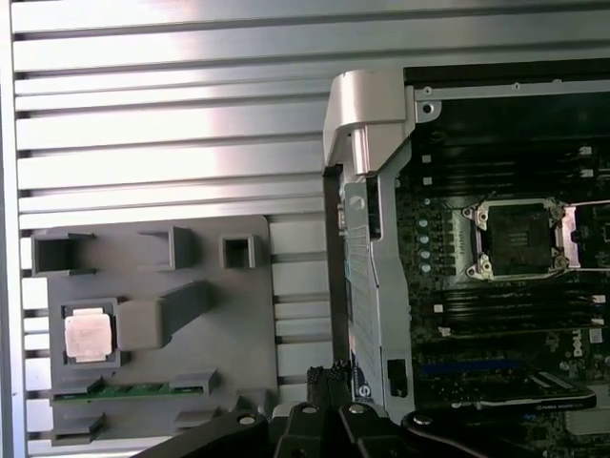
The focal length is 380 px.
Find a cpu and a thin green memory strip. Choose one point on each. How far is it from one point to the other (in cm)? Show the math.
Cpu: pixel (89, 336), depth ≈ 34.8 cm
Thin green memory strip: pixel (134, 391), depth ≈ 34.4 cm
Offset across the image ≈ 6.7 cm
Depth offset = 34.8 - 34.4 = 0.4 cm
Straight-line distance = √(offset across the image² + depth offset²) = √(6.7² + 0.4²) = 6.7 cm
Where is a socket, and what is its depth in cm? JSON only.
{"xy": [519, 239], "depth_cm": 35.2}
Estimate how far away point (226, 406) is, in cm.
36.2
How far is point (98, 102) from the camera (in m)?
0.376
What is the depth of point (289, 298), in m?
0.374
